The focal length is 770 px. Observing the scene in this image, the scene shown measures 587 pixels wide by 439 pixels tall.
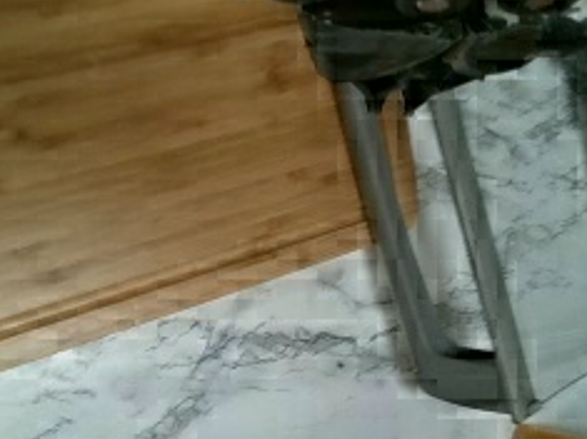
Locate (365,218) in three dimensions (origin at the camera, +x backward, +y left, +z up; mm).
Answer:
(-444, -41, 1)

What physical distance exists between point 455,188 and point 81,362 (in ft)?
0.699

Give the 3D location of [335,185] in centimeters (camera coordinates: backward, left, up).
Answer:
(-43.9, -2.4, 1.9)

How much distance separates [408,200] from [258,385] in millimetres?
138

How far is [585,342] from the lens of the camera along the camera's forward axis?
513mm

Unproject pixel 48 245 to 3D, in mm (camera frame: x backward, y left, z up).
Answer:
(-380, 122, -13)

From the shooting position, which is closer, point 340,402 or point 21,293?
point 21,293

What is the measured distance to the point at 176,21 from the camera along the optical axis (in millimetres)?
414

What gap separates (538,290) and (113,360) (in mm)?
273

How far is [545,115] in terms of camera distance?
51.9cm

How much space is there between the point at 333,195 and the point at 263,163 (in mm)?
45

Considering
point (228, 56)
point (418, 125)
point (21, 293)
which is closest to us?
point (21, 293)

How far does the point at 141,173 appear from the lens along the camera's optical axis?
1.308 ft

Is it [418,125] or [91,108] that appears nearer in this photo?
[91,108]

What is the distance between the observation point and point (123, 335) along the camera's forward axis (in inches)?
16.00

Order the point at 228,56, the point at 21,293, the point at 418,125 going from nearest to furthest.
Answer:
the point at 21,293, the point at 228,56, the point at 418,125

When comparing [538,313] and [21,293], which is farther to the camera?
[538,313]

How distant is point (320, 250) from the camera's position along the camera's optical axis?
430 millimetres

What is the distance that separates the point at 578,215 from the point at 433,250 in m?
0.112

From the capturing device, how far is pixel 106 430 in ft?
1.303

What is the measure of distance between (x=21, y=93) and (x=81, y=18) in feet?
0.166

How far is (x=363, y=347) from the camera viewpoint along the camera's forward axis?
0.455 m

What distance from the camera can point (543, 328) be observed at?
50.3cm
